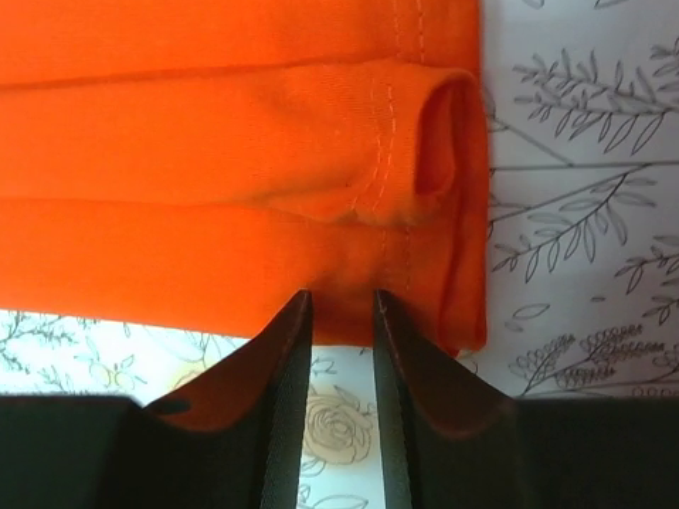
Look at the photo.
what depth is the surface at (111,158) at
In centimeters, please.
15 centimeters.
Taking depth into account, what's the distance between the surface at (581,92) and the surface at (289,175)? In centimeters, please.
7 centimeters.
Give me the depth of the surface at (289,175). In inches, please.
5 inches.
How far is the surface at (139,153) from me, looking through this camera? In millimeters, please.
149 millimeters.
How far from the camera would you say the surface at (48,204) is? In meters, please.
0.18 meters.
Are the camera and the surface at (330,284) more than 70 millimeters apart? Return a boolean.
True
